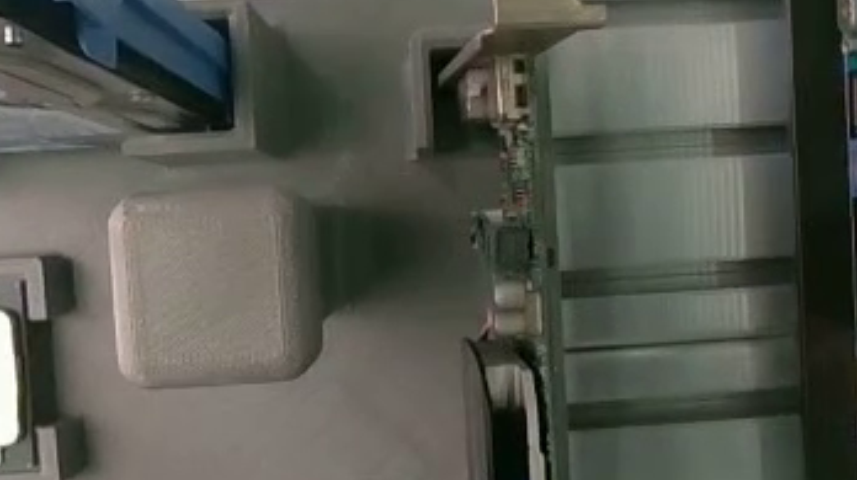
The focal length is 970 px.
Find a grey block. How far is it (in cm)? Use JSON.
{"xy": [217, 291], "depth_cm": 14.0}
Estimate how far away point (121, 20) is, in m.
0.16
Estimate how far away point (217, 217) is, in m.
0.14
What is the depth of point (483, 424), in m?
0.21
